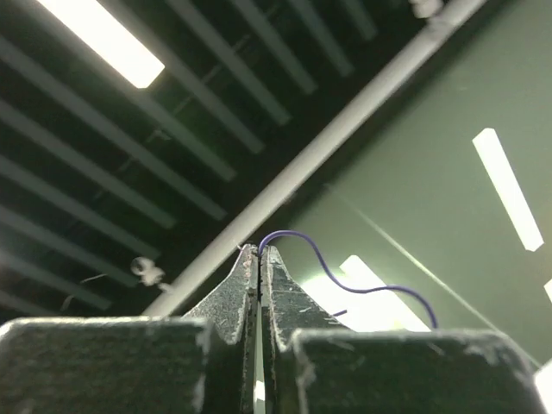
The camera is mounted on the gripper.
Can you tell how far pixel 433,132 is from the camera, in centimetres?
Roughly 145.4 centimetres from the viewpoint.
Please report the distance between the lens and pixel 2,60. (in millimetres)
About 1165 millimetres from the camera.
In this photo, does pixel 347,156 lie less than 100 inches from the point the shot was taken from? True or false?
true
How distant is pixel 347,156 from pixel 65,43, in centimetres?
~109.8 centimetres
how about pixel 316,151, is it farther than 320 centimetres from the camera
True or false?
false
